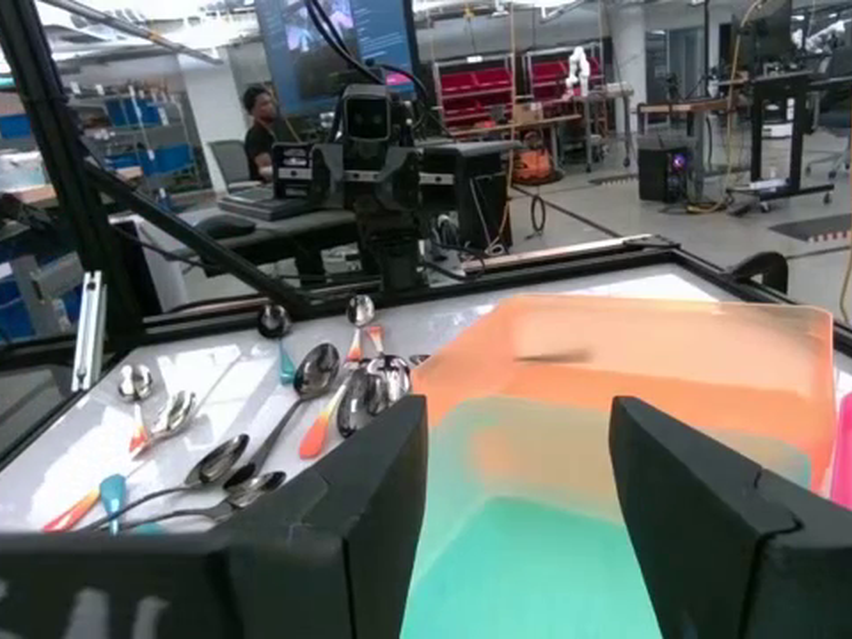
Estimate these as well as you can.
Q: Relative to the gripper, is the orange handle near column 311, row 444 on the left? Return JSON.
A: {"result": true}
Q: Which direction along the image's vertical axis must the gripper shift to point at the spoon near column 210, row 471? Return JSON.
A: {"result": "down"}
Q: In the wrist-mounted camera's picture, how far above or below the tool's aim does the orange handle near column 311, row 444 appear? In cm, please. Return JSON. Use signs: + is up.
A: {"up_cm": -17.5}
